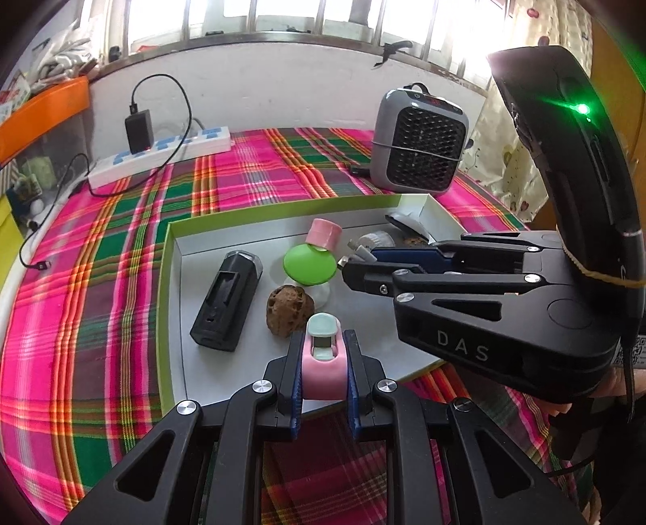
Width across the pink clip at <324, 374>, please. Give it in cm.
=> 1.8 centimeters
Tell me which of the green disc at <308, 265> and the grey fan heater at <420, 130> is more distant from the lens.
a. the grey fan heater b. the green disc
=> a
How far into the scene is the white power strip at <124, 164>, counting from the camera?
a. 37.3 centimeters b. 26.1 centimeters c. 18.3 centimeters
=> b
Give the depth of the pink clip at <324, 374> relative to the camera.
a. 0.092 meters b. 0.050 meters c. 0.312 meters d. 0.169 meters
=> a
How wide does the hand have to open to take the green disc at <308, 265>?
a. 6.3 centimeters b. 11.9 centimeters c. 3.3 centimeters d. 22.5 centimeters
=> c
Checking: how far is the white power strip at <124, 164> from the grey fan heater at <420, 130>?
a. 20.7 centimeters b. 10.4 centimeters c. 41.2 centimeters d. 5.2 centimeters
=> c
